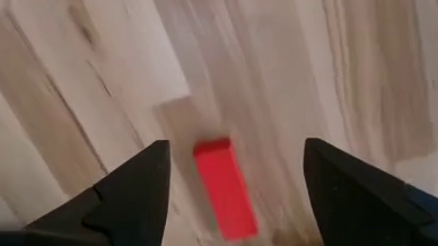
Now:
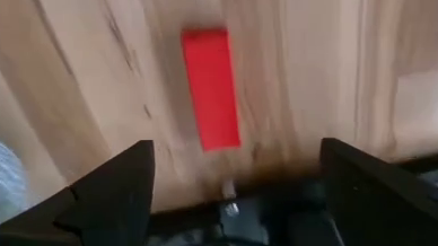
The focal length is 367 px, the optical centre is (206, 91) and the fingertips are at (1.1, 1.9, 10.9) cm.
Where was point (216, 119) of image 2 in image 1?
[233, 212]
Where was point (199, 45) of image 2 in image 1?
[208, 154]
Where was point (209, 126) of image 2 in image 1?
[228, 218]
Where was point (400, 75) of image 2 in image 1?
[395, 160]
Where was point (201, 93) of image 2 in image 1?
[216, 192]
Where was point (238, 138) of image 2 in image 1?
[256, 226]
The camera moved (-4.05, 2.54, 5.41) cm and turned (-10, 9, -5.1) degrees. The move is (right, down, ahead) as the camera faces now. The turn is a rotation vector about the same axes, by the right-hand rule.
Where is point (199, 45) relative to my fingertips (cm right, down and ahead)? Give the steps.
Match in image 1: (208, 154)
Lens distortion: small
Corrected for the turn = (208, 154) rotated by (10, -9, 5.1) degrees = (147, 87)
Parallax in x = 147 - 199 = -52 px
Pixels from centre = 147 - 206 = -59 px
Depth = (focal length * move right - pixels from centre * move ahead) / parallax = (367 * (-4.05) - (-59) * 5.41) / (-52) = (-1486.35 - (-319.19)) / (-52) = -1167.16 / (-52) = 22.4 cm
Right of the camera = (x - centre x) * depth / focal length = (199 - 206) * 22.4 / 367 = -0.4 cm
Down from the camera = (y - centre y) * depth / focal length = (45 - 91) * 22.4 / 367 = -2.8 cm
From the fingertips = (right, down, depth) - fingertips = (-0.4, -2.8, 22.4) - (1.1, 1.9, 10.9) = (-1.5, -4.7, 11.5) cm
Between the fingers? no
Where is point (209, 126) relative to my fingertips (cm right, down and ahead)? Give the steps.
Match in image 1: (228, 218)
Lens distortion: small
Corrected for the turn = (228, 218) rotated by (10, -9, 5.1) degrees = (162, 149)
Parallax in x = 162 - 209 = -47 px
Pixels from centre = 162 - 206 = -44 px
Depth = (focal length * move right - pixels from centre * move ahead) / parallax = (367 * (-4.05) - (-44) * 5.41) / (-47) = (-1486.35 - (-238.04)) / (-47) = -1248.31 / (-47) = 26.6 cm
Right of the camera = (x - centre x) * depth / focal length = (209 - 206) * 26.6 / 367 = 0.2 cm
Down from the camera = (y - centre y) * depth / focal length = (126 - 91) * 26.6 / 367 = 2.5 cm
From the fingertips = (right, down, depth) - fingertips = (0.2, 2.5, 26.6) - (1.1, 1.9, 10.9) = (-0.9, 0.6, 15.7) cm
Between the fingers? no
